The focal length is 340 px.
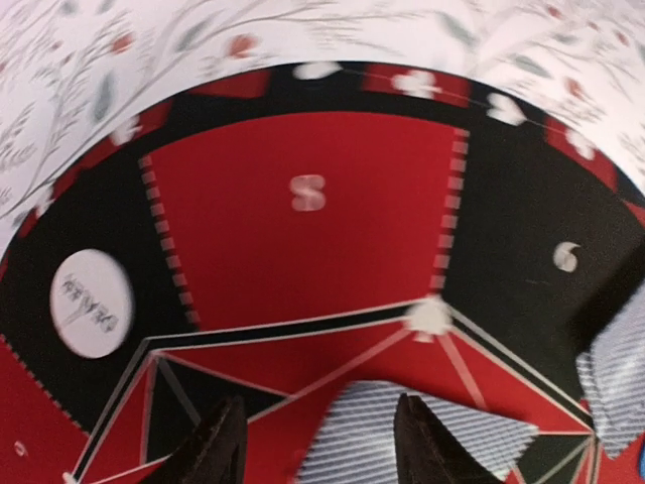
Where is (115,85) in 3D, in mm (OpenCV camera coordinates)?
(-104, -77, 141)

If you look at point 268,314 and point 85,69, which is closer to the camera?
point 268,314

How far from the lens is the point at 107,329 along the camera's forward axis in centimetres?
12.5

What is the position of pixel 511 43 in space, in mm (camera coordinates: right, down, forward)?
(94, -95, 133)

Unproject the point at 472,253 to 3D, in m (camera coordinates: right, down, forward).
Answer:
(0.057, 0.006, 0.121)

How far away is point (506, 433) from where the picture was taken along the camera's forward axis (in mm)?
108

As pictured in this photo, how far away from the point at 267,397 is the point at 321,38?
15.2 centimetres

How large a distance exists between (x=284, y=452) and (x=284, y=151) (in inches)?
4.64

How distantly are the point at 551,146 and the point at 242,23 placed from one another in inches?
6.04

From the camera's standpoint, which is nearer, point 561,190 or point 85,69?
point 561,190

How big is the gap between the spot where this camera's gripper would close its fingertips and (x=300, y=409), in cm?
2.9

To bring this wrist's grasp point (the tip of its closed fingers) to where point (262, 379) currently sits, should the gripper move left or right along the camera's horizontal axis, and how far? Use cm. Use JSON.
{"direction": "left", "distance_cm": 2.2}

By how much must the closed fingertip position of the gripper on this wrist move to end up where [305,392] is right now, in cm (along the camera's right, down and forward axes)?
(-0.6, 0.6, 2.5)

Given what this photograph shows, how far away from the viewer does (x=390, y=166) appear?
0.415 ft

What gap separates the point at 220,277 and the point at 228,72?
90 mm

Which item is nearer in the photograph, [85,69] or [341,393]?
[341,393]

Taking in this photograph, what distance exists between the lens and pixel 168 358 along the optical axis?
12.3cm

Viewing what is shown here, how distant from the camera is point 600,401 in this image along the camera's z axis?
4.23 inches

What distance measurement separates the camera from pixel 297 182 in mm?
128

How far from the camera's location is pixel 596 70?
12.9cm

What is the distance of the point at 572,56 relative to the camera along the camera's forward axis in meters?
0.130

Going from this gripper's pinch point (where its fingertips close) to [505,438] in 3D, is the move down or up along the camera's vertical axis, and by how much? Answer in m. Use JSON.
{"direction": "down", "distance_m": 0.028}

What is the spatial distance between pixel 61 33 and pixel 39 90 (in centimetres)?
4.3

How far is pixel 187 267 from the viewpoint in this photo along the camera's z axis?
12.6 centimetres
